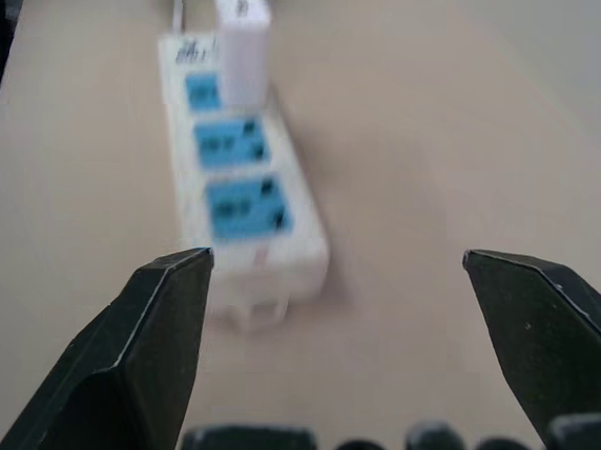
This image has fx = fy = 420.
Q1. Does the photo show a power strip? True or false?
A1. true

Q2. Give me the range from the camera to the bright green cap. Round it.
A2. I can't answer that: there isn't a bright green cap in the photo.

